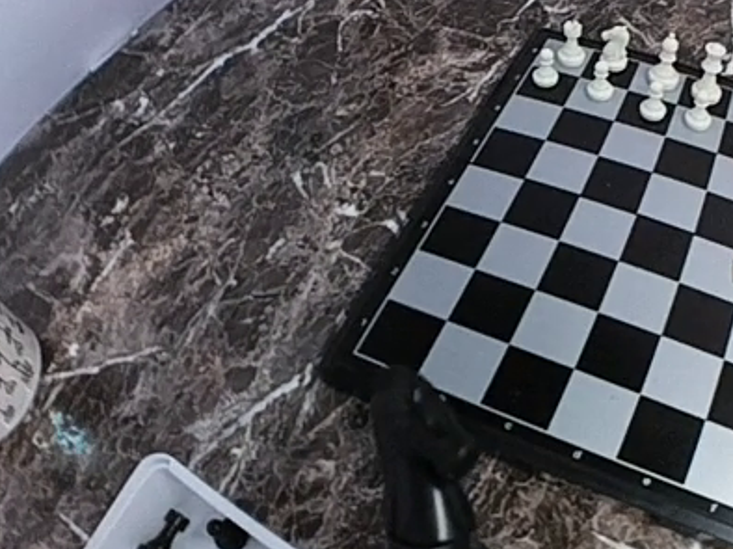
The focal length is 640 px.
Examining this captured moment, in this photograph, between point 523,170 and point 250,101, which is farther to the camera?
point 250,101

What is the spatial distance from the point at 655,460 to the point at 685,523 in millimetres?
30

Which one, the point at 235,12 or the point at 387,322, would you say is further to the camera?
the point at 235,12

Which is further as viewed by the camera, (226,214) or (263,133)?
(263,133)

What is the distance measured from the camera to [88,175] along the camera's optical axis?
1.451 ft

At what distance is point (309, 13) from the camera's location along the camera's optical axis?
1.641ft

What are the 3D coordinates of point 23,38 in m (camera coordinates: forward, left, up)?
(0.491, 0.308, 0.212)

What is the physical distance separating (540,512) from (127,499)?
7.02 inches

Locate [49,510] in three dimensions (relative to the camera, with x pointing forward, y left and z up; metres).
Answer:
(0.300, 0.174, -0.122)

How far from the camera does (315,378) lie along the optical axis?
0.312 m

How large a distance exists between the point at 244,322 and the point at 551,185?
0.179 metres

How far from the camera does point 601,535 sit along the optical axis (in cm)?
24.0

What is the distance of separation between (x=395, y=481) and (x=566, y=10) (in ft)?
1.490

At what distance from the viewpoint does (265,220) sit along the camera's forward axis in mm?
377

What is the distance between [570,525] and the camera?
0.246 metres

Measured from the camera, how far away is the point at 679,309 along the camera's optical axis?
0.890ft

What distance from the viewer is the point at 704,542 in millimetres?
227

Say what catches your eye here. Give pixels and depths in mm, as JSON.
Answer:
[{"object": "black knight", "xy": [436, 497], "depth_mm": 76}, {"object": "board", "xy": [687, 322], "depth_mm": 267}]
